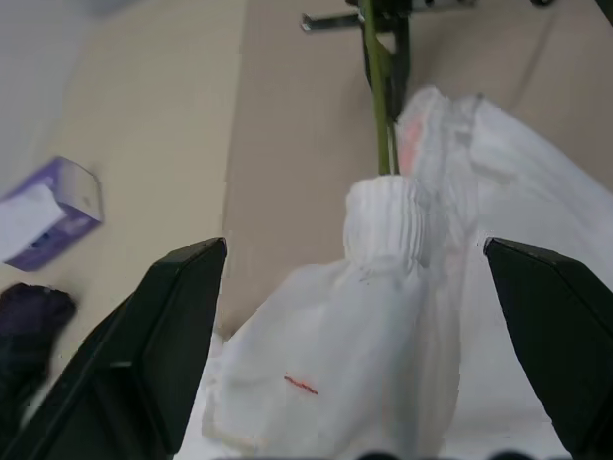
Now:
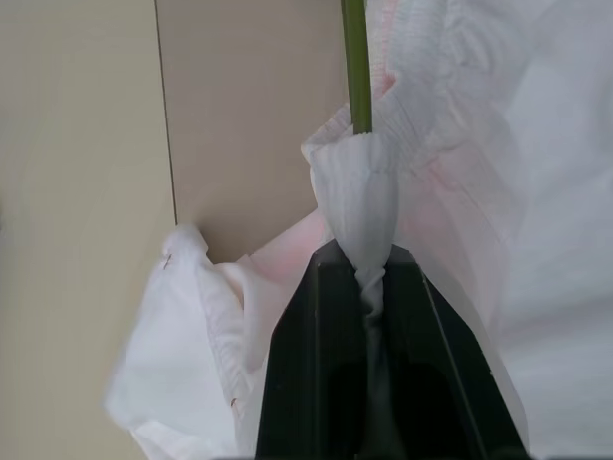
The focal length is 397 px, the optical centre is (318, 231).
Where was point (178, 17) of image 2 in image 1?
[244, 174]
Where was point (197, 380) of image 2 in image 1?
[202, 441]
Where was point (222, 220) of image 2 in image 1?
[246, 319]
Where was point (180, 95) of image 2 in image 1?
[235, 225]
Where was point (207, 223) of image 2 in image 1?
[235, 320]
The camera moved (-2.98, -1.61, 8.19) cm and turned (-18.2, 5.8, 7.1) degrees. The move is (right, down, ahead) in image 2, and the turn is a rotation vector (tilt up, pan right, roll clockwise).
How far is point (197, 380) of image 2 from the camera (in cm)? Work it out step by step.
Same point in image 1: (202, 441)
Lens distortion: small
Without the rotation = (202, 441) rotated by (18.2, -5.8, -7.1) degrees = (190, 316)
Shift in y = 316 - 380 = -64 px
Pixels from centre = 316 - 231 = 85 px
Depth = (focal length * move down - pixels from centre * move ahead) / shift = (397 * (-1.61) - 85 * 8.19) / (-64) = (-639.17 - 696.15) / (-64) = -1335.32 / (-64) = 20.9 cm
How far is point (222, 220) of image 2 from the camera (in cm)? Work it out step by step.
Same point in image 1: (246, 319)
Lens distortion: small
Without the rotation = (246, 319) rotated by (18.2, -5.8, -7.1) degrees = (209, 203)
Shift in y = 203 - 220 = -17 px
Pixels from centre = 203 - 231 = -28 px
Depth = (focal length * move down - pixels from centre * move ahead) / shift = (397 * (-1.61) - (-28) * 8.19) / (-17) = (-639.17 - (-229.32)) / (-17) = -409.85 / (-17) = 24.1 cm
